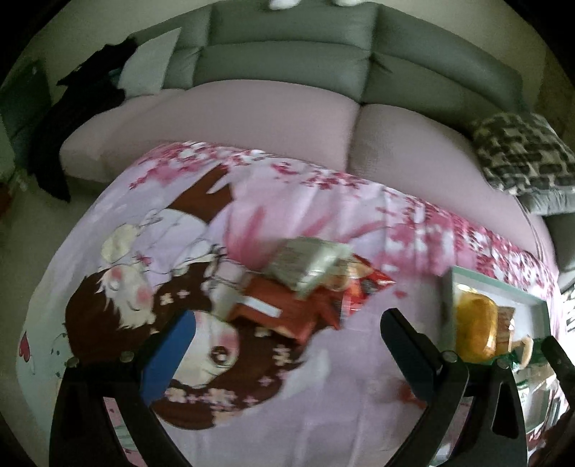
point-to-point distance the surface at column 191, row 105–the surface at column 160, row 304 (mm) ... 632
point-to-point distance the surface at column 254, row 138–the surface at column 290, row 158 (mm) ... 98
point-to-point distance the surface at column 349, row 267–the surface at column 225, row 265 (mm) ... 130
